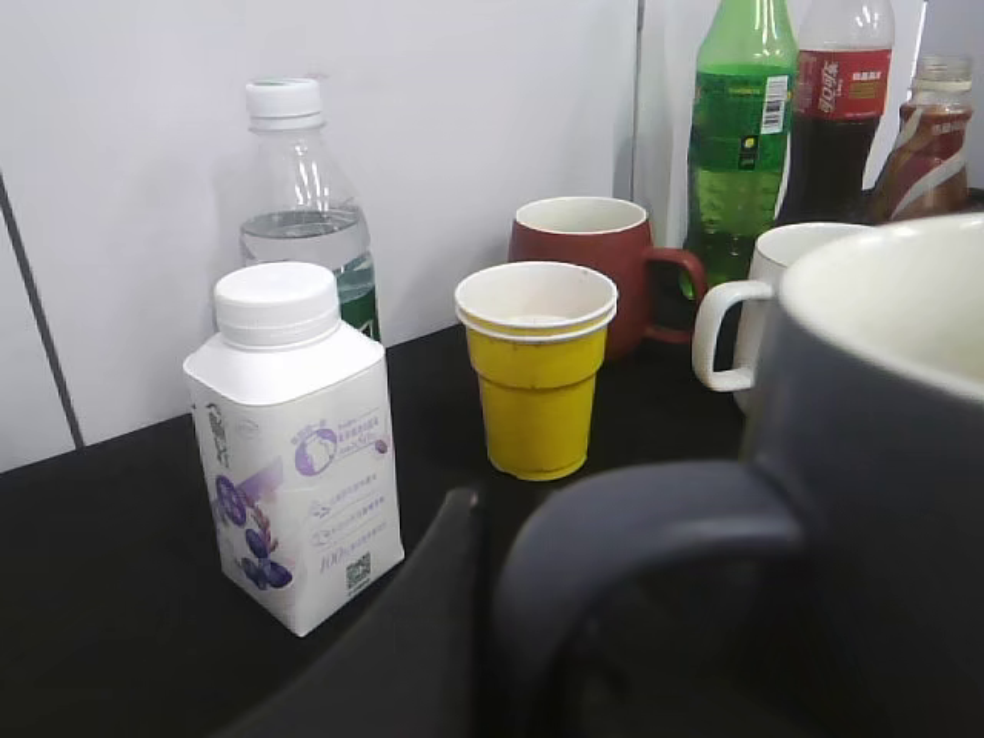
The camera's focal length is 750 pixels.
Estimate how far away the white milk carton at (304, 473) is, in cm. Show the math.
Actual size ≈ 12.5 cm
Endpoints: (265, 263), (331, 613)
Size in the image = sqrt((331 - 265)^2 + (613 - 263)^2) = 356 px
Distance from the camera = focal length * actual size / size in the image = 750 * 12.5 / 356 = 26.3 cm
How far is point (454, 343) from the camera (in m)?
0.47
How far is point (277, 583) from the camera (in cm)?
25.7
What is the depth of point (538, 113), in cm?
49.8
